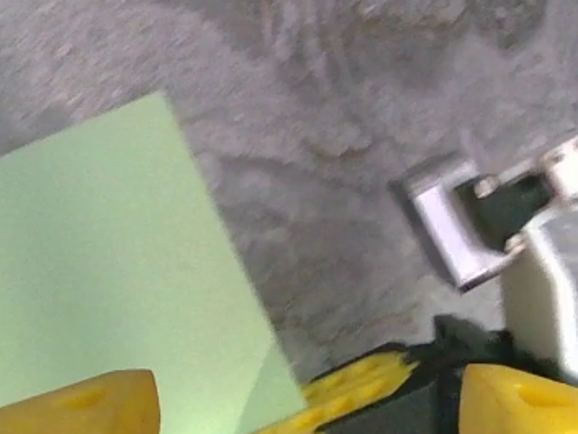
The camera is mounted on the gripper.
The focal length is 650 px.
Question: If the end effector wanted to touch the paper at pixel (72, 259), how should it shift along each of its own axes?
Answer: Left 2.7 inches, down 1.4 inches and forward 3.5 inches

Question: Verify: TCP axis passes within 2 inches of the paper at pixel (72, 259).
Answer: Nope

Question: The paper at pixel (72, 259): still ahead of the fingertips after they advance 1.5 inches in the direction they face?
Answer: Yep

